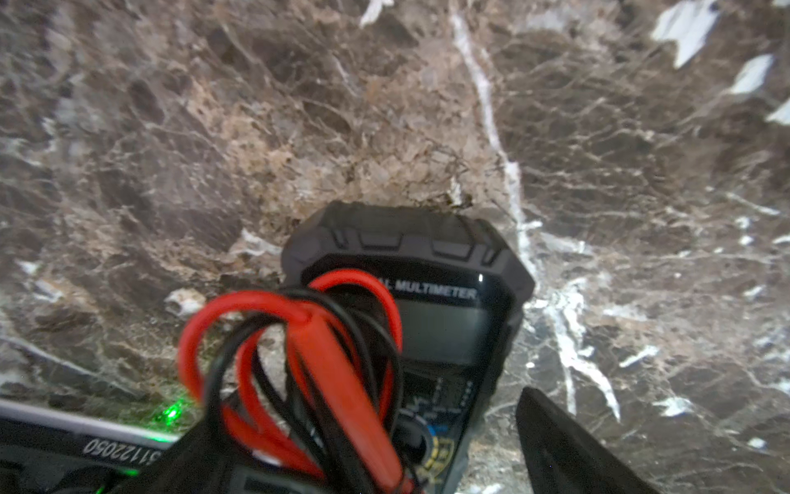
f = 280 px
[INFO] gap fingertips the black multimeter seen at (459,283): 0.053 m
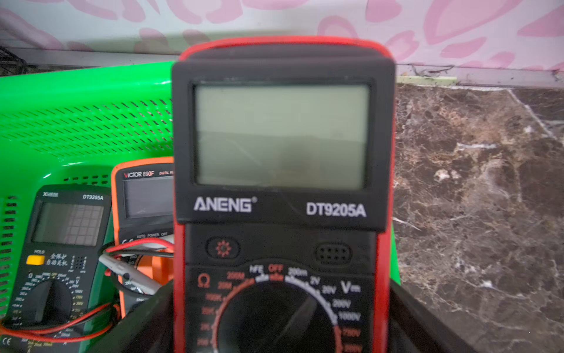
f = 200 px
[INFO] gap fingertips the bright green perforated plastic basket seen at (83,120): 0.198 m
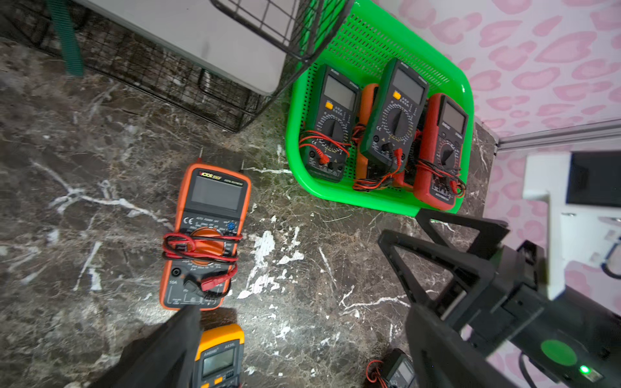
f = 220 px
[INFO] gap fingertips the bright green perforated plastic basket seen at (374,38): 0.371 m
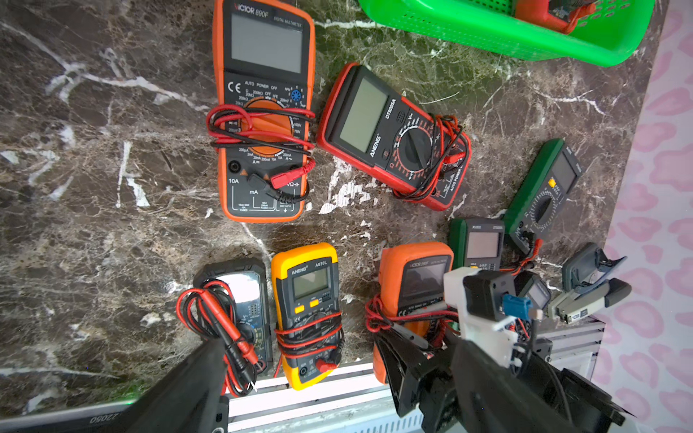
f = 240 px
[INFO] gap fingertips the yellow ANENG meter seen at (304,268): 0.151 m
